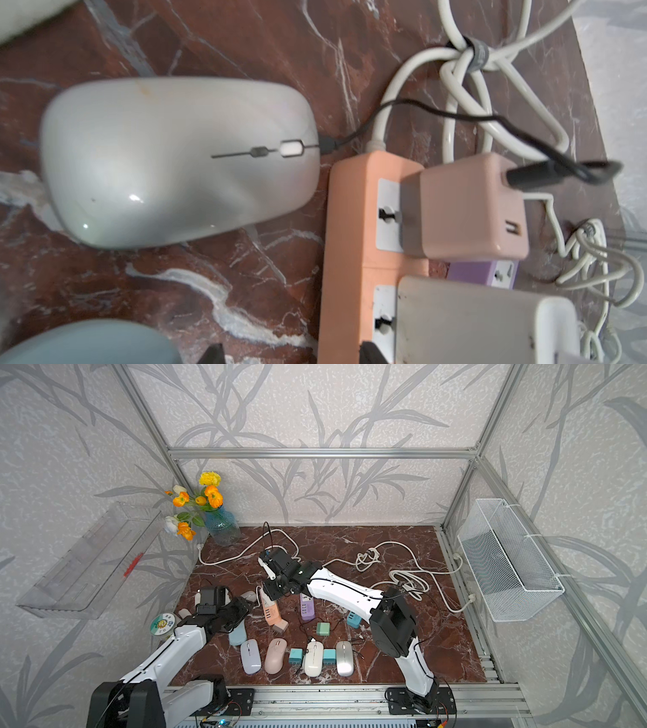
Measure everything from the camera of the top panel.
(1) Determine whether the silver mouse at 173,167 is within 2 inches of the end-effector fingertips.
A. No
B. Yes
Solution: A
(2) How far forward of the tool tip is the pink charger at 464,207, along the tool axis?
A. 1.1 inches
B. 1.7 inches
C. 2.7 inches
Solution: B
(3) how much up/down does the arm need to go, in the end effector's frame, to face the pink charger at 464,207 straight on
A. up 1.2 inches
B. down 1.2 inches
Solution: A
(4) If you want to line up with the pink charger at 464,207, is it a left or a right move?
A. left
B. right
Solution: B
